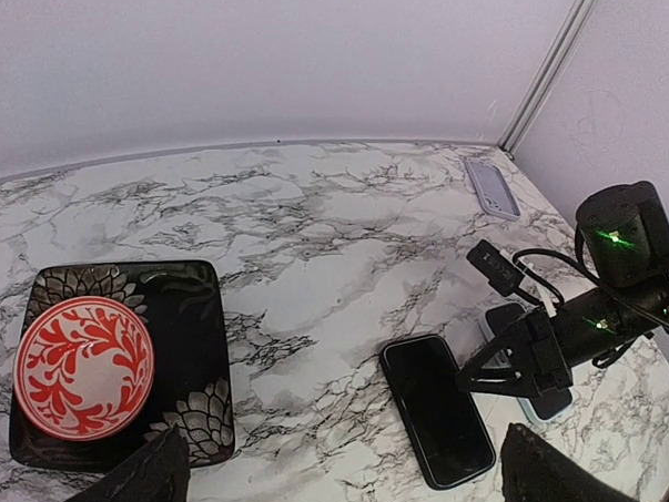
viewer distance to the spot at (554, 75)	0.65 m.
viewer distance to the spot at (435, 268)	0.45 m.
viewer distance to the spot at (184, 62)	0.43 m.
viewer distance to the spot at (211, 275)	0.34 m.
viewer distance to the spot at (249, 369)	0.32 m.
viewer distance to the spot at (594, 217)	0.23 m.
